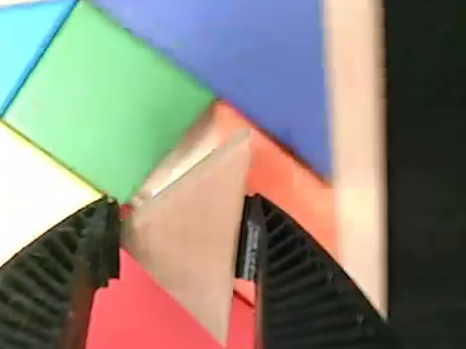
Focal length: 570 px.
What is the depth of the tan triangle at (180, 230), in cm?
13.1
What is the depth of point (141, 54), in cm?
13.6
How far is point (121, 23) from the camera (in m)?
0.13
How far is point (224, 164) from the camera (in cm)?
12.3
